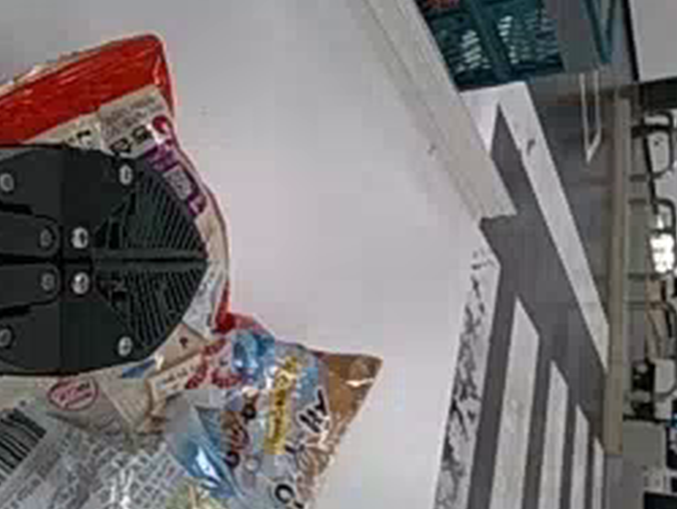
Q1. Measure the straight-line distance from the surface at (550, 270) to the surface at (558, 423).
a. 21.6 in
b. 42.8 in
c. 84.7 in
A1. b

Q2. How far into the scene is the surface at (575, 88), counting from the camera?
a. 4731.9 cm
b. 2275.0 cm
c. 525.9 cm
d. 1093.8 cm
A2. c

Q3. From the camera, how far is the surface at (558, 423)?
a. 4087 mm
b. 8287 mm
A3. a

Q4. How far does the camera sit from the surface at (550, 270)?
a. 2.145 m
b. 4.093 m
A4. b

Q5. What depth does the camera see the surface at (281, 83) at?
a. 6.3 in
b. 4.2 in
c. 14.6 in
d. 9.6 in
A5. c

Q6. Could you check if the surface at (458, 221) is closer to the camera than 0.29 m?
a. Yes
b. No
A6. b

